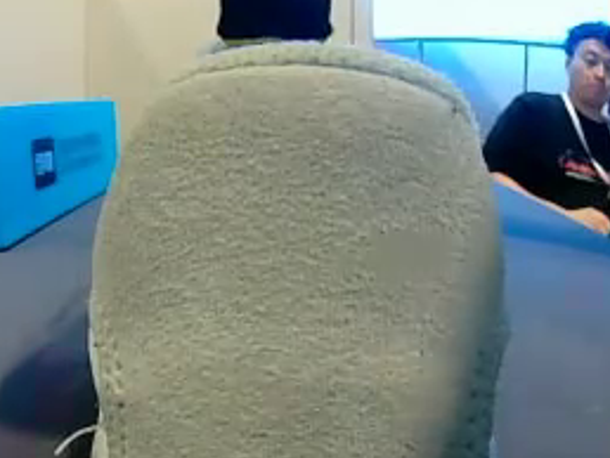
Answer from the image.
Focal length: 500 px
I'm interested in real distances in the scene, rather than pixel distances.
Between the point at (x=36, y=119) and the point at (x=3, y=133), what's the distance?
around 7.2 cm

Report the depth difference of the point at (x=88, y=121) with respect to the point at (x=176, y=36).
around -177.4 cm

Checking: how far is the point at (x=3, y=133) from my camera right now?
around 41.5 cm

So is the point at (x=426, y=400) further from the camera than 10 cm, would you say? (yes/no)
no

